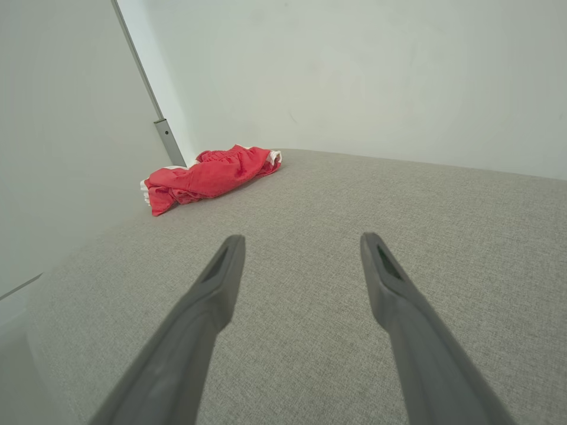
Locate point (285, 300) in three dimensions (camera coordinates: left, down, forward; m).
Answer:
(-0.002, 0.074, 0.237)

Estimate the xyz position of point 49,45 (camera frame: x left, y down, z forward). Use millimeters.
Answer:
(635, -456, 851)

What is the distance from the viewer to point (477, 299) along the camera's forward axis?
0.611 ft

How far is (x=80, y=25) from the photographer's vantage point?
88.8 centimetres

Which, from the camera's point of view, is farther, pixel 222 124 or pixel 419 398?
pixel 222 124

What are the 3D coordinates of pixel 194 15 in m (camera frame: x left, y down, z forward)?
(0.242, -0.543, 0.852)

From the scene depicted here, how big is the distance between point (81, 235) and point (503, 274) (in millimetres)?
1124

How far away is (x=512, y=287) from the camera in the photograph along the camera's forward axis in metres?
0.186

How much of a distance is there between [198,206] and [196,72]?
691 millimetres

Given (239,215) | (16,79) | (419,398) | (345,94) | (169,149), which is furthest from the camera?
(169,149)

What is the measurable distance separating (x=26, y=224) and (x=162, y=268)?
82.1 cm

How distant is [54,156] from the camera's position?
902 millimetres

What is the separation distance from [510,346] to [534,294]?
0.050 m

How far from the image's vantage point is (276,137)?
84.5cm

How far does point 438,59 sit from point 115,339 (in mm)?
608

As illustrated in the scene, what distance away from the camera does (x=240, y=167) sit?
0.456 metres

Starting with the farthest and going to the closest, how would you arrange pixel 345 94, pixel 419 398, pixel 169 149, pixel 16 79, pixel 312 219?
pixel 169 149 > pixel 16 79 > pixel 345 94 > pixel 312 219 > pixel 419 398

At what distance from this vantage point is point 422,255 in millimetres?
235

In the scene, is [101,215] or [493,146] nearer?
[493,146]

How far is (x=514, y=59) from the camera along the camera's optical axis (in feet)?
1.341

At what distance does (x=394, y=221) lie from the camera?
0.285 metres

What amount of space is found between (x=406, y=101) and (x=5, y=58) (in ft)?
3.270

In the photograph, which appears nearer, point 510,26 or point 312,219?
point 312,219
